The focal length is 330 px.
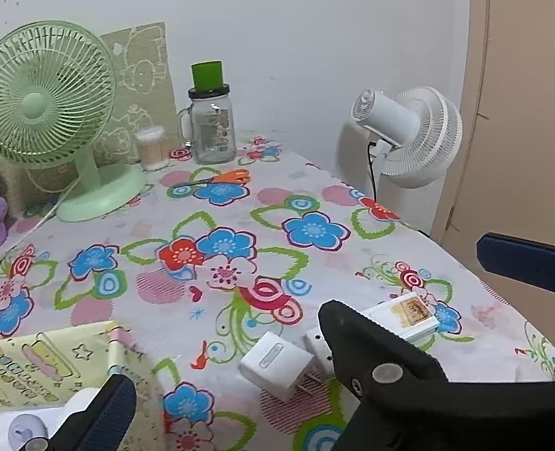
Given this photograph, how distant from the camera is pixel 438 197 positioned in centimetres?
136.3

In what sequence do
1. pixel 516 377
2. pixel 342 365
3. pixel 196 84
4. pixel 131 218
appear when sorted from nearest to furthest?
pixel 342 365 < pixel 516 377 < pixel 131 218 < pixel 196 84

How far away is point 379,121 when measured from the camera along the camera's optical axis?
2.425 ft

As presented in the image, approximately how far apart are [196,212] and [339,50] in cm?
61.3

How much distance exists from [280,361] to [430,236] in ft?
4.58

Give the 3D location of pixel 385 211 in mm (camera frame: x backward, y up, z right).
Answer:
(-459, 24, 156)

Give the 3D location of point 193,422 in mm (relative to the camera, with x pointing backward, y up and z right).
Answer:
(-215, -150, -65)

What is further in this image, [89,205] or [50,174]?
[50,174]

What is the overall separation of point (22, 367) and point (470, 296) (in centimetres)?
43.3

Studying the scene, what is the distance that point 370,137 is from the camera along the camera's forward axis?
804 millimetres

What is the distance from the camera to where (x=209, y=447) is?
0.20m

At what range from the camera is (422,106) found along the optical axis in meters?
0.75

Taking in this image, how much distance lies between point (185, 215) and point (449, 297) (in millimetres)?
357

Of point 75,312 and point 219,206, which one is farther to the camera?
point 219,206

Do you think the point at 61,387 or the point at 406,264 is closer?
the point at 61,387

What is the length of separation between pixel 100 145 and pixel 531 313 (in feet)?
5.13

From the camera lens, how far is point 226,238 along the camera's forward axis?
407 millimetres

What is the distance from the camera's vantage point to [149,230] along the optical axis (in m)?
0.43

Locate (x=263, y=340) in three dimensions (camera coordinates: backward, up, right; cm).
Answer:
(-25.4, -9.3, -1.1)

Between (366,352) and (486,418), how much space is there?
0.126 ft

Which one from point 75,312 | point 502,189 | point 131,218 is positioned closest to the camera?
point 75,312

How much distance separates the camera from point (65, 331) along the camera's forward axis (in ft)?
0.56

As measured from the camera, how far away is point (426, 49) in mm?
915
